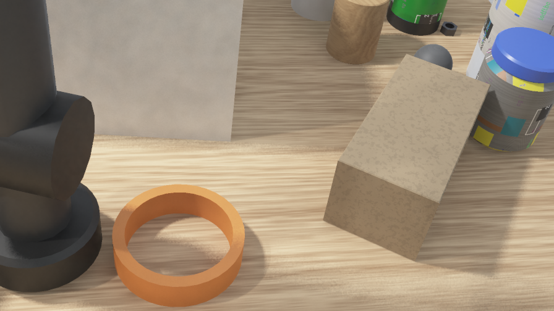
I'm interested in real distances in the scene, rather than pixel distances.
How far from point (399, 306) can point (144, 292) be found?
0.180m

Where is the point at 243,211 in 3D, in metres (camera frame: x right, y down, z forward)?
(-0.026, 0.044, 0.522)

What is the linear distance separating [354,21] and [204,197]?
0.839 feet

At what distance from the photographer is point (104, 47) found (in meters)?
0.504

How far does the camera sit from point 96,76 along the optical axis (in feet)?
1.714

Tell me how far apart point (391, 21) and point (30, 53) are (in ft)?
1.581

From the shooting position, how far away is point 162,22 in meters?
0.491

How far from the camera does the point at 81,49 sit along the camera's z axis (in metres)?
0.504

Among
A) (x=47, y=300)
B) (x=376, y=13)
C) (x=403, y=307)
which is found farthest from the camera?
(x=376, y=13)

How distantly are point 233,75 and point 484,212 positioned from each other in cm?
23.6

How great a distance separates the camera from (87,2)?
0.476 m

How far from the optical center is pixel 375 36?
0.665m

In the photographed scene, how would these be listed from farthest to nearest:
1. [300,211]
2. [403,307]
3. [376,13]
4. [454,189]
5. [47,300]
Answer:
1. [376,13]
2. [454,189]
3. [300,211]
4. [403,307]
5. [47,300]

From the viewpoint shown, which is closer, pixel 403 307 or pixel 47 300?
pixel 47 300

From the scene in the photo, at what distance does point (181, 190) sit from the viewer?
19.61 inches

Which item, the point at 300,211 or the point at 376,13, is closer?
the point at 300,211

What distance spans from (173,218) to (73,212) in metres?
0.080

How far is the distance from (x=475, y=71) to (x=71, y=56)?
39.0cm

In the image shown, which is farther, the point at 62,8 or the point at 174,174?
the point at 174,174

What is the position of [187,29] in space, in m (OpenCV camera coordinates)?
(-0.067, -0.094, 0.496)

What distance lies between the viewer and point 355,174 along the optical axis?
1.568 ft

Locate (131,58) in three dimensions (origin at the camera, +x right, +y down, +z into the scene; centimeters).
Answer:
(-11.2, -7.5, 51.2)

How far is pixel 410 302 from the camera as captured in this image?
478mm
